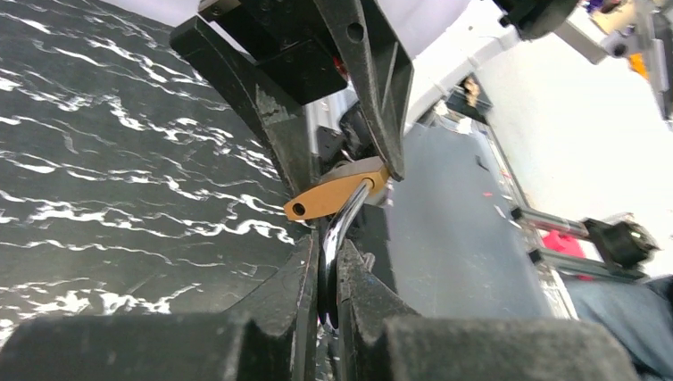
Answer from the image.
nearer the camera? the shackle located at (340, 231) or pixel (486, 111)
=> The shackle located at (340, 231)
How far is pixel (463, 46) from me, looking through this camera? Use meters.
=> 0.476 m
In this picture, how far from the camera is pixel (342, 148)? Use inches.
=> 24.1 in
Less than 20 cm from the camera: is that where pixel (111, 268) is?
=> No
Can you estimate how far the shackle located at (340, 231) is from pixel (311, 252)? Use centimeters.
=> 2.2 cm
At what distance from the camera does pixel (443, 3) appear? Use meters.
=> 0.727 m
